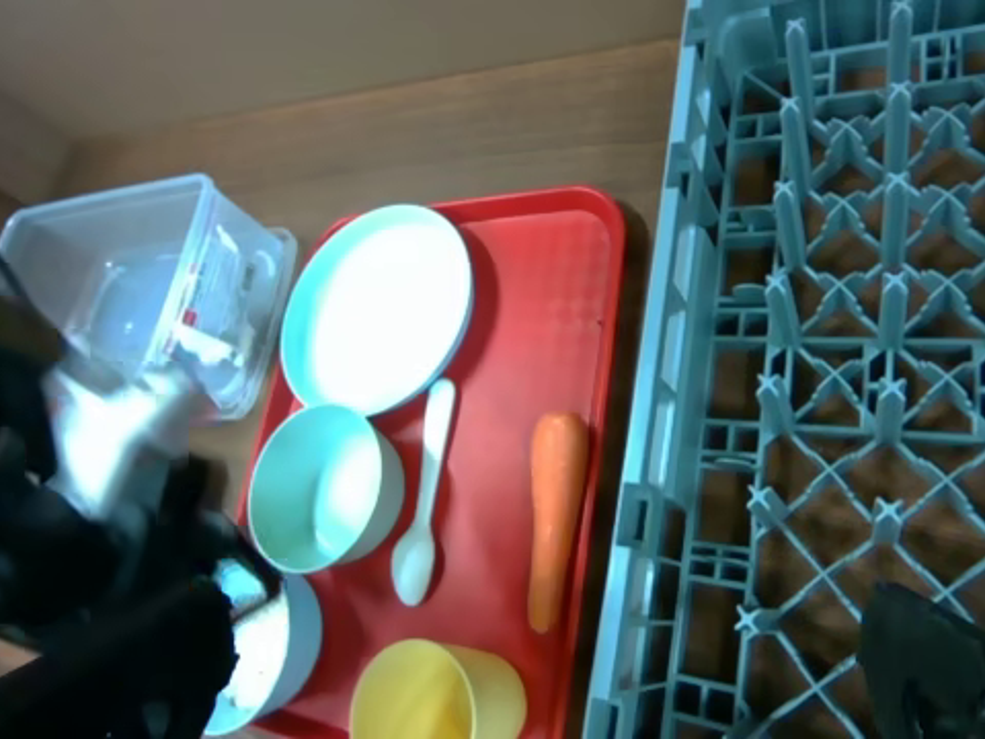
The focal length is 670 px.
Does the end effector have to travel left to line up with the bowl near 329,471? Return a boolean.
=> true
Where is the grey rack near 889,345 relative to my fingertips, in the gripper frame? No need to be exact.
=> You'd move 0.18m to the right, 0.07m down and 0.26m forward.
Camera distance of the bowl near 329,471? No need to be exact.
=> Approximately 0.50m.
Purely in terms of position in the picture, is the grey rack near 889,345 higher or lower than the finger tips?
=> In the picture, the grey rack near 889,345 appears higher than the finger tips.
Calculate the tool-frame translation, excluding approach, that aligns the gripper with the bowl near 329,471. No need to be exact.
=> In the gripper's own frame, pointing the fingers straight at the bowl near 329,471 calls for a shift of 0.16m to the left and 0.21m down.
